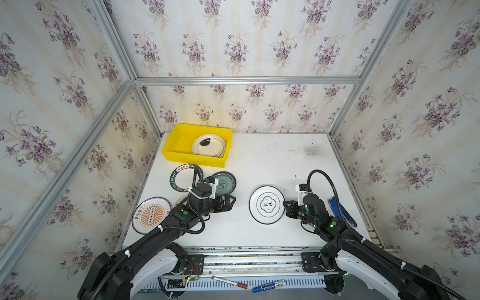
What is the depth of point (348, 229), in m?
0.568
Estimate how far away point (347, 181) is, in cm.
103.3
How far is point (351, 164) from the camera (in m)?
1.110
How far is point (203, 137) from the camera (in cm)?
114.8
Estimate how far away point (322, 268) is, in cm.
73.0
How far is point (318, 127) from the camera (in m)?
1.279
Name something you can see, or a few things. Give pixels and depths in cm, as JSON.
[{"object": "yellow plastic bin", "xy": [203, 145], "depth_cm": 110.9}, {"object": "aluminium rail base", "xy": [205, 269], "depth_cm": 73.1}]
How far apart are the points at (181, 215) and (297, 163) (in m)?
0.757
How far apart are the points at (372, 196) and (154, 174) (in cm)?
116.9
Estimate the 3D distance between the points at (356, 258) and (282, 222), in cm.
32.4
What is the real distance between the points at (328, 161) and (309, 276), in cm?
63.2
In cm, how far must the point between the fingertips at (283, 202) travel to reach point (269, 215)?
8.9
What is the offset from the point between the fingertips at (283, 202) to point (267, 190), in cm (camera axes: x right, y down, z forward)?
-6.8, -4.0, 6.5
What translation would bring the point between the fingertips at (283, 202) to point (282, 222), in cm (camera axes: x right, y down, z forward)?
-0.3, 10.1, 2.1
